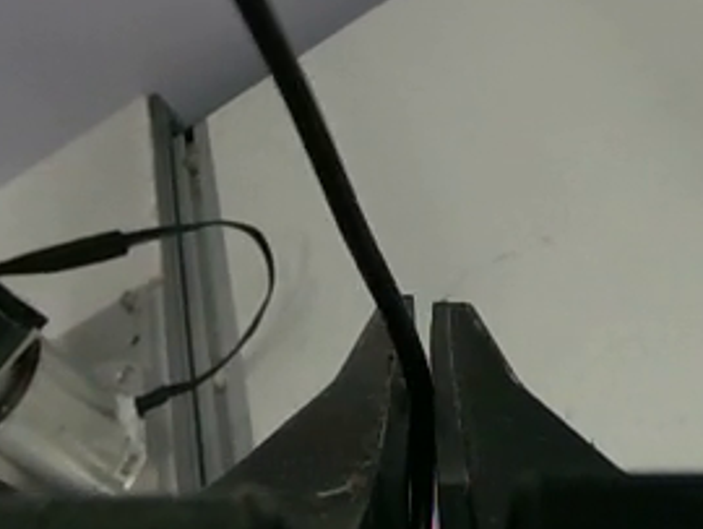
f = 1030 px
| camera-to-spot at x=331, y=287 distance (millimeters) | 540 |
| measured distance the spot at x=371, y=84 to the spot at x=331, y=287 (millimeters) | 150 |
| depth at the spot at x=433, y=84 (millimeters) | 591 |
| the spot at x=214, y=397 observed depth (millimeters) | 541 |
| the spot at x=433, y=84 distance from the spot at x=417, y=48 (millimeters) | 41 |
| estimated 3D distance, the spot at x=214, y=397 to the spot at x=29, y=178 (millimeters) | 311 |
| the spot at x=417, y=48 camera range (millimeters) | 621 |
